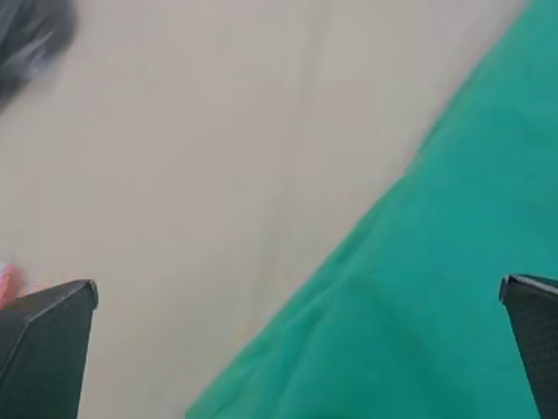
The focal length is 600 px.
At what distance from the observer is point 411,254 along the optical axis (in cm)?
23.7

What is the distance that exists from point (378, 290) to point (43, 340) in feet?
0.564

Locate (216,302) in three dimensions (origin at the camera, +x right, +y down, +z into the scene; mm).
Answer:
(-33, 49, 309)

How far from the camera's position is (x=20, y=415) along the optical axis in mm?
67

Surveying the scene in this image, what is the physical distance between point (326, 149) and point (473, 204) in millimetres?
107

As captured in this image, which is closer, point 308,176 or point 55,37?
point 308,176

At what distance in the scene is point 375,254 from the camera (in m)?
0.249

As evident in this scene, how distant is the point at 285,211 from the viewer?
1.049ft

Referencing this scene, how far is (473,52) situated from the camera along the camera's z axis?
0.311 metres

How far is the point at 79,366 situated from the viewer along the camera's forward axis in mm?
93

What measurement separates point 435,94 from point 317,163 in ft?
0.225

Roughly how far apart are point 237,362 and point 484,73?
0.178 m

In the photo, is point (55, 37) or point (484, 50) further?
point (55, 37)

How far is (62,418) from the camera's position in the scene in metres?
0.082

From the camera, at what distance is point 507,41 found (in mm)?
294

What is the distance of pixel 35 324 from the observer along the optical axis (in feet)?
0.242

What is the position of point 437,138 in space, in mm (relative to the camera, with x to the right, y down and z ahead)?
(73, -33, 287)

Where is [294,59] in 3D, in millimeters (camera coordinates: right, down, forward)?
(9, -92, 377)

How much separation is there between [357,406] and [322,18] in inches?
10.14
